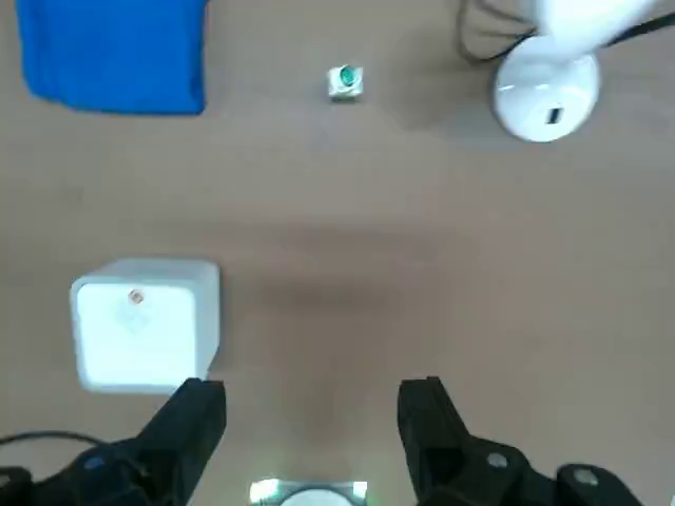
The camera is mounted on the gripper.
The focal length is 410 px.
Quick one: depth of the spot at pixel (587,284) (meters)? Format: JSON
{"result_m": 0.626}

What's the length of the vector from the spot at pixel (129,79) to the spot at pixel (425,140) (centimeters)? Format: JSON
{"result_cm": 38.6}

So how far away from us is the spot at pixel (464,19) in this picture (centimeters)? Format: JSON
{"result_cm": 52.3}

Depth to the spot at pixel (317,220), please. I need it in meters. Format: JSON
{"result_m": 0.580}

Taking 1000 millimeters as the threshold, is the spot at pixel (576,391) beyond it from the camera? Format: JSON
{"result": false}

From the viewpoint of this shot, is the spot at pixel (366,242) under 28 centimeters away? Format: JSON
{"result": false}

